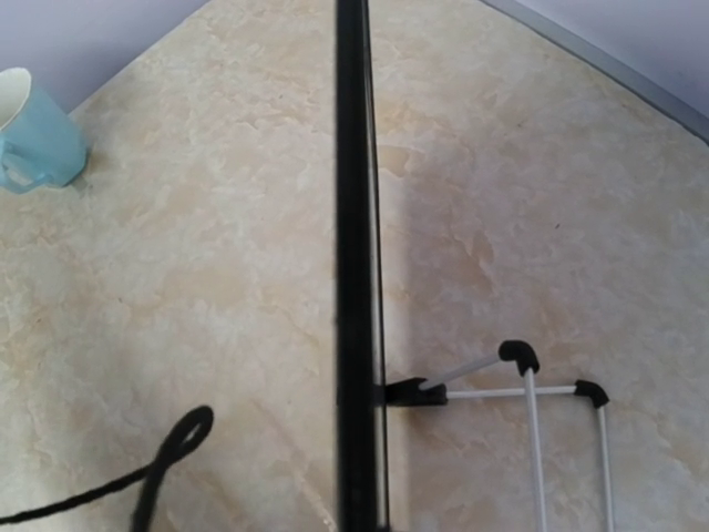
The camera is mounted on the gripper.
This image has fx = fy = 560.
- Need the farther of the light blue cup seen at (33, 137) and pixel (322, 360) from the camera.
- The light blue cup seen at (33, 137).
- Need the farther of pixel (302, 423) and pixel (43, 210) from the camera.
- Pixel (43, 210).
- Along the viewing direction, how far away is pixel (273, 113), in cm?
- Approx. 52 centimetres.
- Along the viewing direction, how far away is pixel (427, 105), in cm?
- Approx. 48 centimetres.
